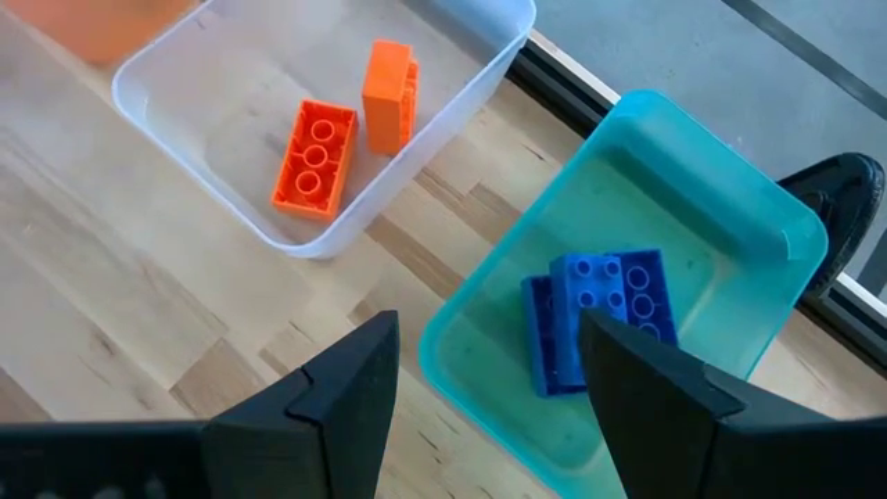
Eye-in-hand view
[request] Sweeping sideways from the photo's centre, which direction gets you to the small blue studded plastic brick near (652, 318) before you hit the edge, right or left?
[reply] Right
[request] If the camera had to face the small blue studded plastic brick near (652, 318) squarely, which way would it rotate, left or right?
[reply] Right
